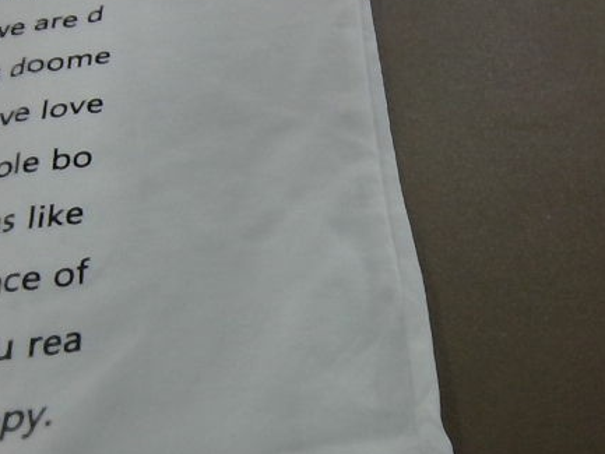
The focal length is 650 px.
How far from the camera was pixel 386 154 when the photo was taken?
0.718ft

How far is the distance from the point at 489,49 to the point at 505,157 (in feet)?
0.15

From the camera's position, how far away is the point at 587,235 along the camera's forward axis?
0.645 ft

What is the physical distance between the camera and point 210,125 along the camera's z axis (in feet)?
0.77

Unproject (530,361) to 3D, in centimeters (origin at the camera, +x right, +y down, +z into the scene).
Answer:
(6.6, 3.9, 18.2)

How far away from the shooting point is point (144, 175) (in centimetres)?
23.1

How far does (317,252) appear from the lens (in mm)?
207

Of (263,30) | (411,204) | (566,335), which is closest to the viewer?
(566,335)

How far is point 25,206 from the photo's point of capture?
232mm

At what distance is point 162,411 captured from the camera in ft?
0.63

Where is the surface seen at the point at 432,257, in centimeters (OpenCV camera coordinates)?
(4.1, 1.0, 20.1)

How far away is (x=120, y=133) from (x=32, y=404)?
0.319ft

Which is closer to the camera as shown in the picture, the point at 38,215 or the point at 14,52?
the point at 38,215

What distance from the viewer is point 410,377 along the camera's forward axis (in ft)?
0.60

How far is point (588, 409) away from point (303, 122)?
0.13 metres

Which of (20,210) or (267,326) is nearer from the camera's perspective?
(267,326)

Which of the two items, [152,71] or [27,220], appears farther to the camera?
[152,71]

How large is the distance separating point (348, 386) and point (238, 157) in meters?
0.09

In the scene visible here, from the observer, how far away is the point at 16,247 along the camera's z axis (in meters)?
0.23

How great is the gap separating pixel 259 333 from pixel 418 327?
0.05 m

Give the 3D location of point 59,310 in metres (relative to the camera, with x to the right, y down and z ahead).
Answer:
(-0.077, 0.027, 0.212)

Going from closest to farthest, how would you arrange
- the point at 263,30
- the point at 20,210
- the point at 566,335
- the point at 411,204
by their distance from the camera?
the point at 566,335
the point at 411,204
the point at 20,210
the point at 263,30

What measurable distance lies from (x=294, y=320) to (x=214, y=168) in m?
0.06
